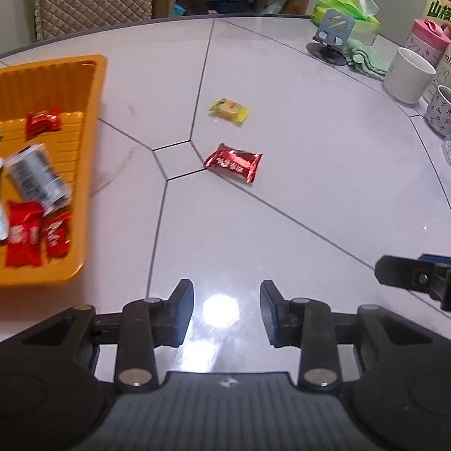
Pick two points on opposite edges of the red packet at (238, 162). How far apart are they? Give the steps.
Actual span ≈ 5.1 cm
Opposite edges: (211, 154), (257, 169)
Span in the image = √((257 − 211)² + (169 − 154)²) = 48 px
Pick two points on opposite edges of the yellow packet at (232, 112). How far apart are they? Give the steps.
Actual span ≈ 4.8 cm
Opposite edges: (211, 104), (246, 118)
Span in the image = √((246 − 211)² + (118 − 104)²) = 38 px
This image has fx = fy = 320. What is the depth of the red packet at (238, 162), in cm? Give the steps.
Distance = focal length × actual span / span in the image = 320 × 5.1 / 48 = 34.0 cm
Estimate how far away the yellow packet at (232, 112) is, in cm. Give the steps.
Distance = focal length × actual span / span in the image = 320 × 4.8 / 38 = 40.4 cm
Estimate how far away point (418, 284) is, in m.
0.151
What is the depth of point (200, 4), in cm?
115.9
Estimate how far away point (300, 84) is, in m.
0.465
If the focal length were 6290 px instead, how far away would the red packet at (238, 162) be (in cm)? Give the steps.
Distance = focal length × actual span / span in the image = 6290 × 5.1 / 48 = 668.3 cm
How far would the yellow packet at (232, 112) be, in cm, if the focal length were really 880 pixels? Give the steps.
Distance = focal length × actual span / span in the image = 880 × 4.8 / 38 = 111.2 cm
